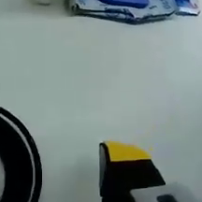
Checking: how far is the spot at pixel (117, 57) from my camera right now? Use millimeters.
216 mm

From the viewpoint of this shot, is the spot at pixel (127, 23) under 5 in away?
no

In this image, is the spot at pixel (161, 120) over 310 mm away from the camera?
no

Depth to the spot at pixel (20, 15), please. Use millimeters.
191 mm

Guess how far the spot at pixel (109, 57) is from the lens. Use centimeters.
21.1 cm

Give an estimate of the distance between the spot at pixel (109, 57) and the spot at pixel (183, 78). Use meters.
0.113 m

